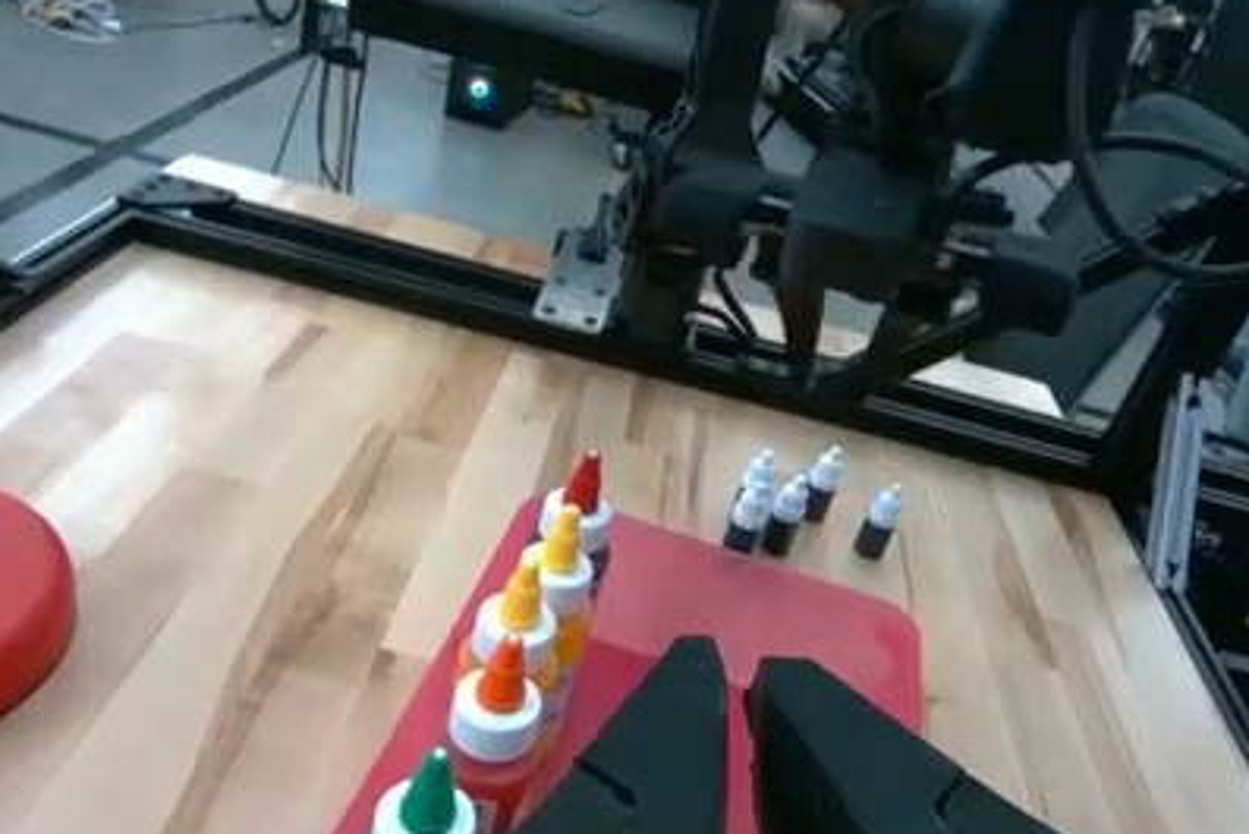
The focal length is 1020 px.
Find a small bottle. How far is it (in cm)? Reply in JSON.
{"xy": [420, 832], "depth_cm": 26.7}
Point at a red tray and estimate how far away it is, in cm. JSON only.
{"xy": [687, 590], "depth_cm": 53.7}
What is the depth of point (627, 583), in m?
0.53
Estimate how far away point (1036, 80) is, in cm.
35.1
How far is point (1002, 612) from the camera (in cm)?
60.0
